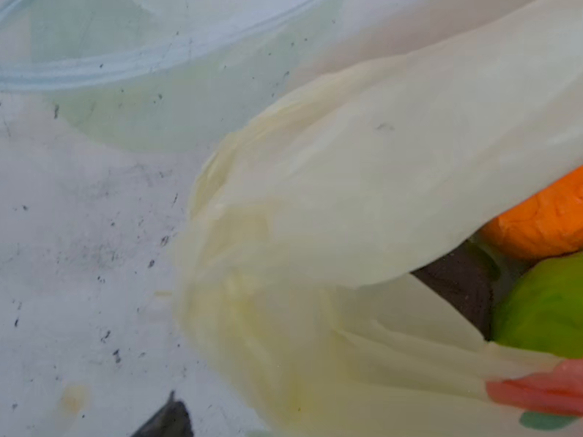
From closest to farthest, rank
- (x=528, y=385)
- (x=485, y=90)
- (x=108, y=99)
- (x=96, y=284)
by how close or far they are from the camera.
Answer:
(x=485, y=90) < (x=528, y=385) < (x=96, y=284) < (x=108, y=99)

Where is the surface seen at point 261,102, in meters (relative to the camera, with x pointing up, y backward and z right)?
(0.062, -0.284, -0.015)

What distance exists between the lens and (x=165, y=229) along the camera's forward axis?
0.916ft

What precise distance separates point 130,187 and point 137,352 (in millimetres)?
79

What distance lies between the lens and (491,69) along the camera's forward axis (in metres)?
0.103

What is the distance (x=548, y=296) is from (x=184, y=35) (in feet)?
0.809

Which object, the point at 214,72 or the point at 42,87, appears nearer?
the point at 214,72

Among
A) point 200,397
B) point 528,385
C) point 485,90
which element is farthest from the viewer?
point 200,397

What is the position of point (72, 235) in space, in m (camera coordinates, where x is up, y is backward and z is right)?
(-0.005, -0.293, -0.107)

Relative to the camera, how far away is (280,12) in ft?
0.970

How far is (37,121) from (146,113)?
6.3 centimetres

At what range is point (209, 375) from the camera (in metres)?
0.254

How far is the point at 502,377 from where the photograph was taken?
0.458ft

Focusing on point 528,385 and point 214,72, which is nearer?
point 528,385

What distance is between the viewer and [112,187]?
0.294 meters

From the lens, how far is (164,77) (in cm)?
30.4

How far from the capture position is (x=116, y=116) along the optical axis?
1.003ft

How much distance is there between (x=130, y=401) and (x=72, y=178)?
115 millimetres

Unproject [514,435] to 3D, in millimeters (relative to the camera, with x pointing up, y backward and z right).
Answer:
(-56, -132, 61)

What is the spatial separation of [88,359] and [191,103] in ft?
0.423

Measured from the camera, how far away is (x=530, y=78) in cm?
10.1

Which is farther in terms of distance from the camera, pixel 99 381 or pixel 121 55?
pixel 121 55

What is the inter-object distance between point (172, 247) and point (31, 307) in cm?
7.1
